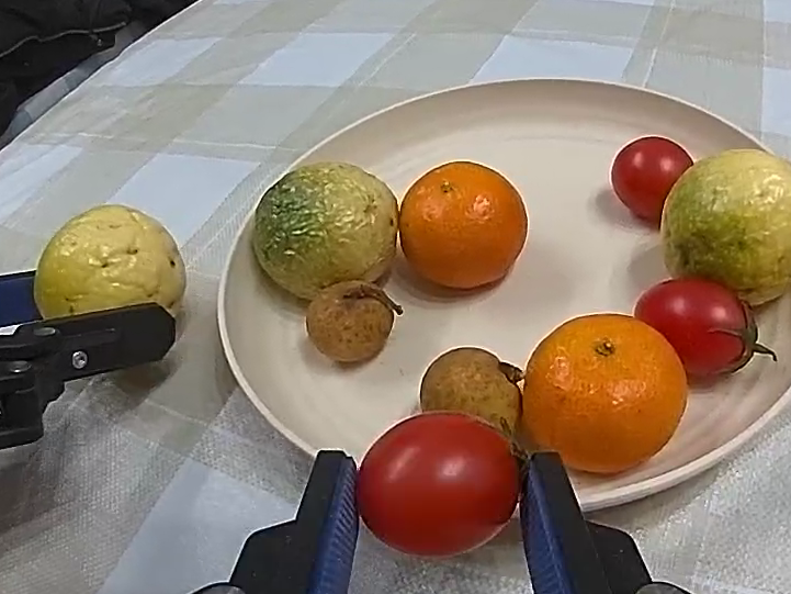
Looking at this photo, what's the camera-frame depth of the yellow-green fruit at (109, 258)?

21.0 cm

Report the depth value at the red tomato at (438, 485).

11.5 cm

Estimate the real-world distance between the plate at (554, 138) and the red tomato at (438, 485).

20.6 cm

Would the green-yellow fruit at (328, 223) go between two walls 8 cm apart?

Yep

